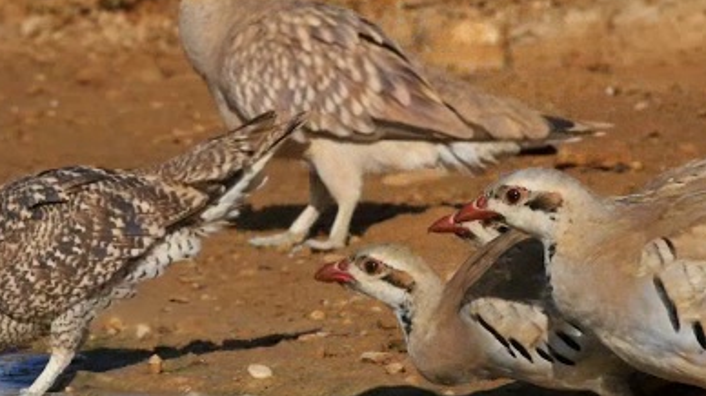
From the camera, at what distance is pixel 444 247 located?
11.9 metres

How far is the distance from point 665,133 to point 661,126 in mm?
194

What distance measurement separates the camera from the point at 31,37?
688 inches

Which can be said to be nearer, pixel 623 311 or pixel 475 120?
pixel 623 311

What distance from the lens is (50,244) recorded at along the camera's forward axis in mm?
10040

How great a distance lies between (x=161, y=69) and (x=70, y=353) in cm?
645

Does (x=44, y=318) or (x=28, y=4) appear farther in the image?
(x=28, y=4)

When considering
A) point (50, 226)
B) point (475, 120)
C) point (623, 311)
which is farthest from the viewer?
point (475, 120)

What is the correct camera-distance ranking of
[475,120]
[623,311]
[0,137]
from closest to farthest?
[623,311] → [475,120] → [0,137]

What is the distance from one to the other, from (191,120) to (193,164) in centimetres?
490

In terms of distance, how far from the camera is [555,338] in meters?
8.25

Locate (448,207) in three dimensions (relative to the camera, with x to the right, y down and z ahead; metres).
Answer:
(0.50, 0.05, 13.06)

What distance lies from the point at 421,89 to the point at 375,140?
13.7 inches

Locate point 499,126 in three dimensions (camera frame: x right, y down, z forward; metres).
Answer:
(0.73, -0.36, 12.43)

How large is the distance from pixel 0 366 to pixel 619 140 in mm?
4267

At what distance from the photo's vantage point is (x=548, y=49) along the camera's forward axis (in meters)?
15.7

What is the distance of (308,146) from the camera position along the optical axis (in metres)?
12.6

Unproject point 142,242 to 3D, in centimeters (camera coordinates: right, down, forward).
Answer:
(-87, 18, 1018)

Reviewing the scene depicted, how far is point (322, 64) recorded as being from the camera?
41.6 ft

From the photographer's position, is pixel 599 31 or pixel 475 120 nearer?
pixel 475 120

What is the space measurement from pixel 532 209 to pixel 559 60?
766 centimetres

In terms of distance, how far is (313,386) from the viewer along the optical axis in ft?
32.3

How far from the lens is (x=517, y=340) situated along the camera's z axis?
27.2ft
